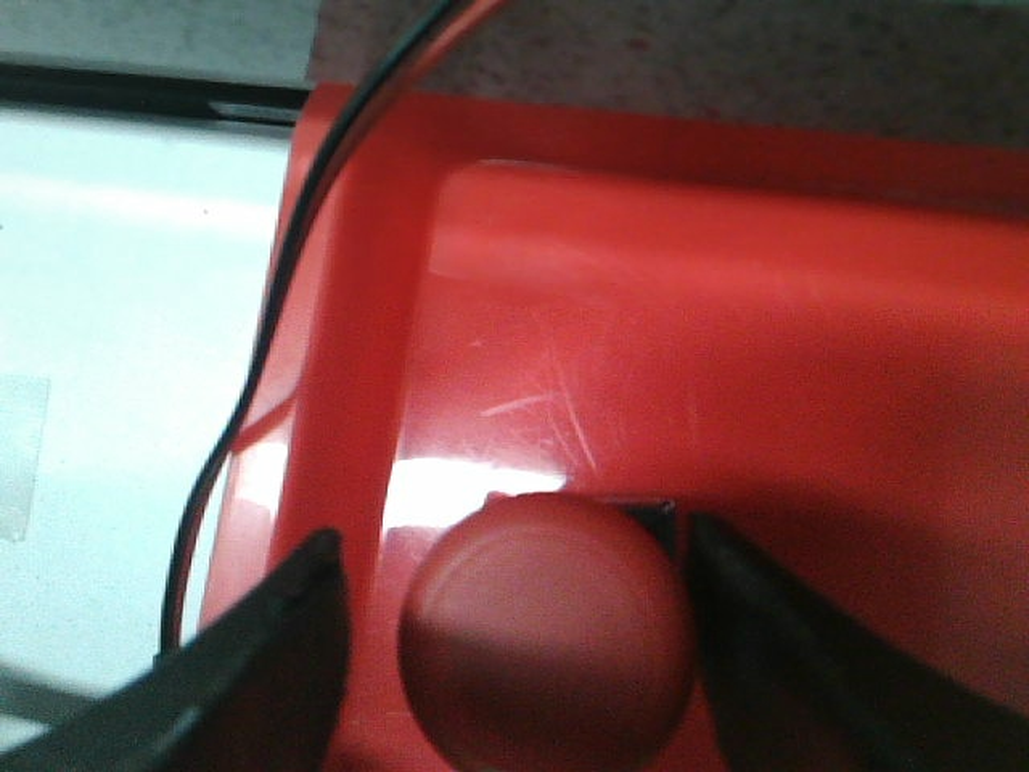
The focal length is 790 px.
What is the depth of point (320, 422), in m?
0.161
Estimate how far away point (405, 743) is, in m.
0.175
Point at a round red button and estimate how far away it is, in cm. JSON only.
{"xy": [547, 644], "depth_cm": 9.9}
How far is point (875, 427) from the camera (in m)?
0.168
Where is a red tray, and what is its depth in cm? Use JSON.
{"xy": [724, 320], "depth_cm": 17.5}
